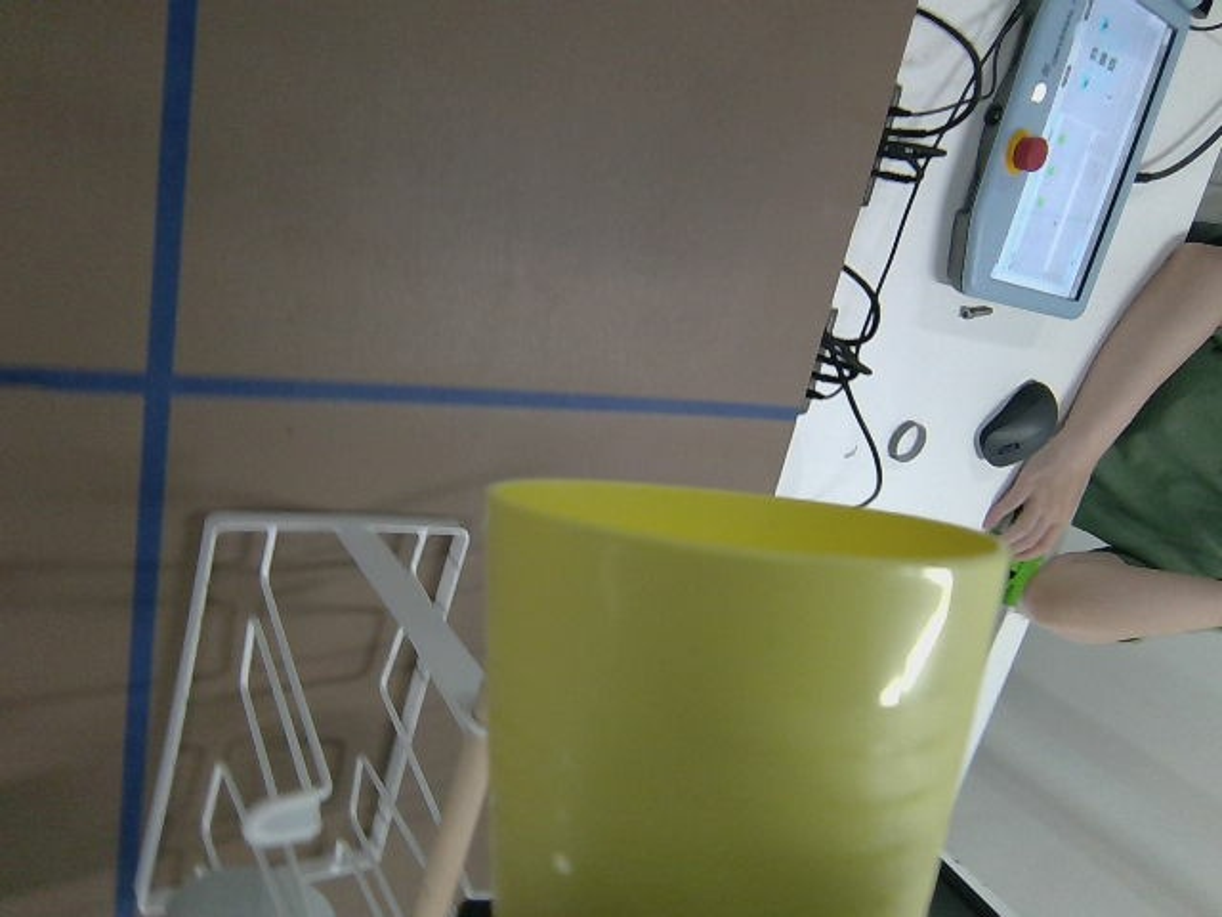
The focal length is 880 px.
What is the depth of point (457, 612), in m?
0.508
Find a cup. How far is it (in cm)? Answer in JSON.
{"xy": [737, 707], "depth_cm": 11.0}
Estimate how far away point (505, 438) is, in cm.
48.2
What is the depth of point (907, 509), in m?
0.921
